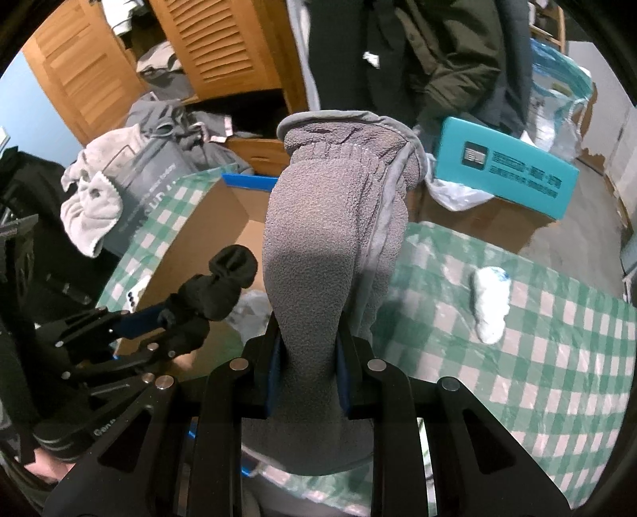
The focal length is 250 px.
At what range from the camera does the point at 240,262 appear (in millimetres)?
179

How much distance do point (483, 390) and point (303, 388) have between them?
27.3 centimetres

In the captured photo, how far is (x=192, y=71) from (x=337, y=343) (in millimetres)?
943

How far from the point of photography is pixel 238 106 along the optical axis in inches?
35.36

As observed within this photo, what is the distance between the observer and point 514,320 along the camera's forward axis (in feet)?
0.791

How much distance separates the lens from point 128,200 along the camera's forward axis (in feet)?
1.542

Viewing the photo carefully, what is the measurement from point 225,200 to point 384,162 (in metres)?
0.300

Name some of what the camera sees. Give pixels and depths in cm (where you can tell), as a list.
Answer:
- black sock (215, 286): 16.1 cm
- teal box (506, 170): 34.4 cm
- grey fleece glove (319, 238): 9.5 cm
- green-and-white checked cloth (537, 357)
- white rolled sock (490, 302): 22.7 cm

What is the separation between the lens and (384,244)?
0.115m

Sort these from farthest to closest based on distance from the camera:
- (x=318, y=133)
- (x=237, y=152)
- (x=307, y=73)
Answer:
(x=237, y=152) > (x=307, y=73) > (x=318, y=133)

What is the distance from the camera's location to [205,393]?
0.061 m

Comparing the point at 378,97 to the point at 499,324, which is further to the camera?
the point at 378,97

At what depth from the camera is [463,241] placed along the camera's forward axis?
0.969 ft

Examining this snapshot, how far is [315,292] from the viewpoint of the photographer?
9.4 centimetres

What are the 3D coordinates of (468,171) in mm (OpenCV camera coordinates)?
(317, -170, 390)

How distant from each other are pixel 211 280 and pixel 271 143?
77.4cm

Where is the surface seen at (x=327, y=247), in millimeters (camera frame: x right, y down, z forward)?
(7, -4, 94)

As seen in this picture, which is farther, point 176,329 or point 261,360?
point 176,329
